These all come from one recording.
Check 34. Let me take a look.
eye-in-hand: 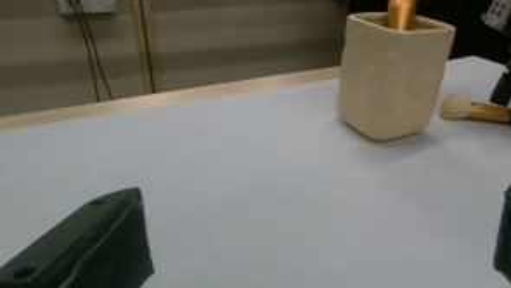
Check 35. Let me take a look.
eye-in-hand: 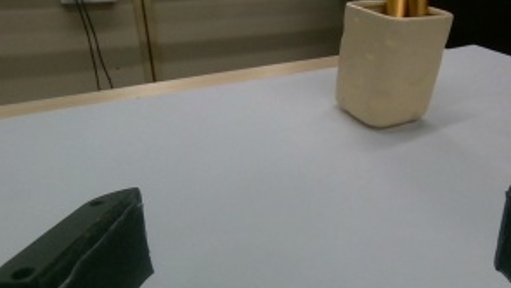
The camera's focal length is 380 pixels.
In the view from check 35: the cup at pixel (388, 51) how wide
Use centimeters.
9.6 cm.

